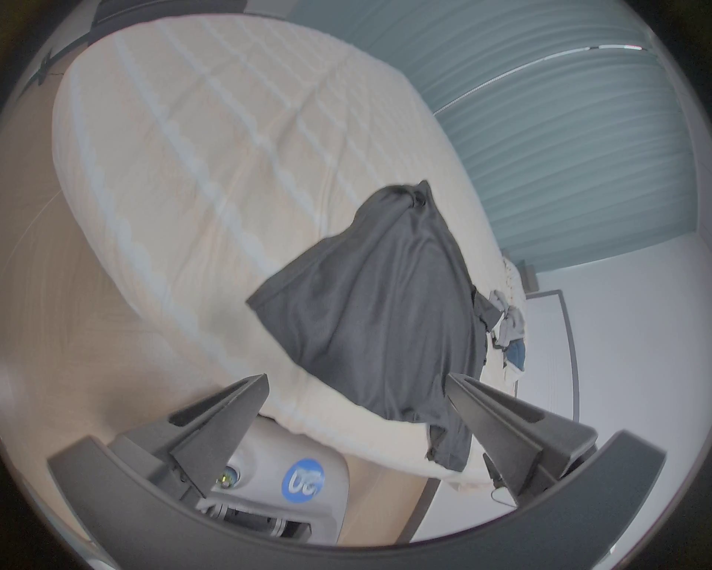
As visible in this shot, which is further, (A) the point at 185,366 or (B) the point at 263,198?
(B) the point at 263,198

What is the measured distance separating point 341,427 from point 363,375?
5.8cm

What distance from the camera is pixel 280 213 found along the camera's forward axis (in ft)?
0.530

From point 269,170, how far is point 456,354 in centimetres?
42.6

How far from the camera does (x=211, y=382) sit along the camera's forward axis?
0.111 meters

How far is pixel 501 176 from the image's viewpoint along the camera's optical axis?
1127mm

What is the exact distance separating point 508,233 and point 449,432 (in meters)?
1.782

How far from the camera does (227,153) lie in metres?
0.131

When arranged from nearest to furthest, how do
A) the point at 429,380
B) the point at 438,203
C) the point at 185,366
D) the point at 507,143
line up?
the point at 185,366
the point at 429,380
the point at 438,203
the point at 507,143

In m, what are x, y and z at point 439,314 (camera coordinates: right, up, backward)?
(0.149, -0.054, -0.319)

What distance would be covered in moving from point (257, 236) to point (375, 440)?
25.0 centimetres

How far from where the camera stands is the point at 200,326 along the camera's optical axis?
0.108 metres

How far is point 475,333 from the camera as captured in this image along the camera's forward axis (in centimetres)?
43.4

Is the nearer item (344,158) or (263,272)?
(263,272)

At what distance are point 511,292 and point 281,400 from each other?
146.2cm

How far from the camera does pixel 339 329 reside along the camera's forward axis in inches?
6.90

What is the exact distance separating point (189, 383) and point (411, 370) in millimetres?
242

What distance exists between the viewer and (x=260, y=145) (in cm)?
15.3

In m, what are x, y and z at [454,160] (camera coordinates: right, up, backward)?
(0.505, 0.629, -0.802)

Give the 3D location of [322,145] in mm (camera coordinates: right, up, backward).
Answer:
(-41, 176, -210)

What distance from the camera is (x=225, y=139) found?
5.10 inches

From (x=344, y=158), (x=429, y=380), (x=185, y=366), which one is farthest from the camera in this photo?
(x=429, y=380)

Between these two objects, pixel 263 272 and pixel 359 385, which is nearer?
pixel 263 272
